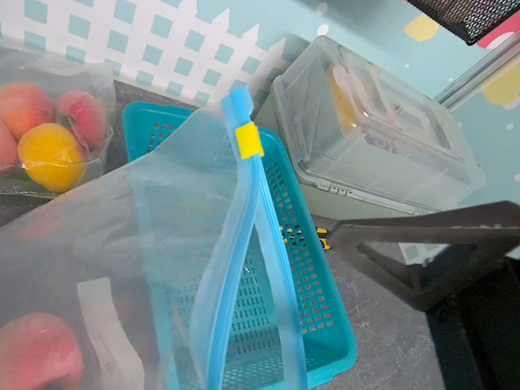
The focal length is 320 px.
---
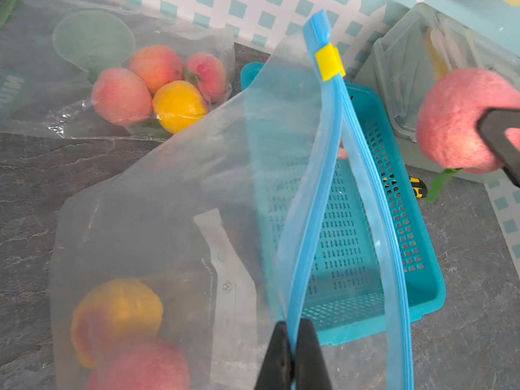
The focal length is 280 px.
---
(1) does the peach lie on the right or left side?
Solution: left
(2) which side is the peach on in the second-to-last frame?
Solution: left
